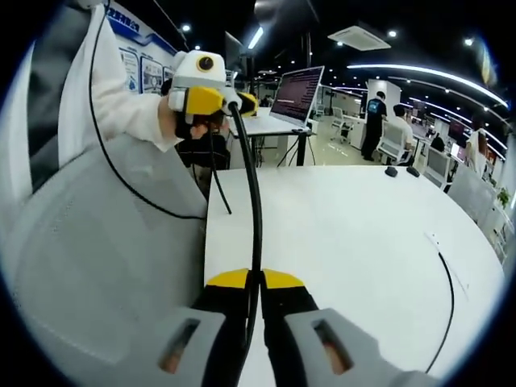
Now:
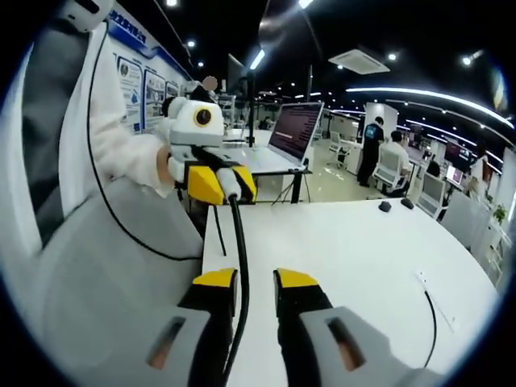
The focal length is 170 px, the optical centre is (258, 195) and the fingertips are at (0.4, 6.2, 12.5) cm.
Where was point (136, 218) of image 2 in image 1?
[136, 171]
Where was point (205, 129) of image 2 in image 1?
[207, 74]
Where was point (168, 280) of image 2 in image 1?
[169, 238]
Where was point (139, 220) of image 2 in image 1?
[139, 173]
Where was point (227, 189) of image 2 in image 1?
[227, 97]
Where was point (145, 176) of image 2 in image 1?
[146, 130]
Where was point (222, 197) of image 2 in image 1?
[222, 102]
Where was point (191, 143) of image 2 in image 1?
[194, 85]
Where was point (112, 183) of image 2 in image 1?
[112, 139]
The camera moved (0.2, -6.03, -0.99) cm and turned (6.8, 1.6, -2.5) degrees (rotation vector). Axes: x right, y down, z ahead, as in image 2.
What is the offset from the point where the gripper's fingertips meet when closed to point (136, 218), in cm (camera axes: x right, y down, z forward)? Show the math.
In image 1: (136, 171)
Lens distortion: too large to triangulate
Depth by eye ≈ 23.6 cm
Right of the camera ≈ -20.8 cm
Down from the camera ≈ 4.0 cm
From the fingertips = (right, down, depth) - fingertips = (-20.8, 4.0, 23.6) - (0.4, 6.2, 12.5) = (-21.2, -2.2, 11.1) cm
Between the fingers? no
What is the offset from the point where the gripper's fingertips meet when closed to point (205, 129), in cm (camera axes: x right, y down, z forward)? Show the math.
In image 1: (207, 74)
Lens distortion: too large to triangulate
Depth by eye ≈ 21.7 cm
Right of the camera ≈ -7.4 cm
Down from the camera ≈ -9.2 cm
From the fingertips = (right, down, depth) - fingertips = (-7.4, -9.2, 21.7) - (0.4, 6.2, 12.5) = (-7.8, -15.4, 9.2) cm
Between the fingers? no
